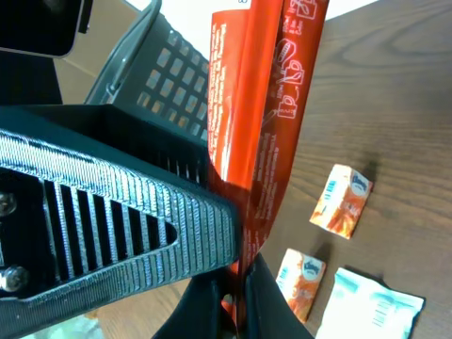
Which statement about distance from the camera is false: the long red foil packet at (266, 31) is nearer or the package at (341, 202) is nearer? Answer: the package is nearer
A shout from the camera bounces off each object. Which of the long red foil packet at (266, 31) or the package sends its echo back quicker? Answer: the long red foil packet
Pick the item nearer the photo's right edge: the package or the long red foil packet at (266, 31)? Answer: the package
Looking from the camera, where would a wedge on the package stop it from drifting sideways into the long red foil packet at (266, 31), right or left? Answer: left
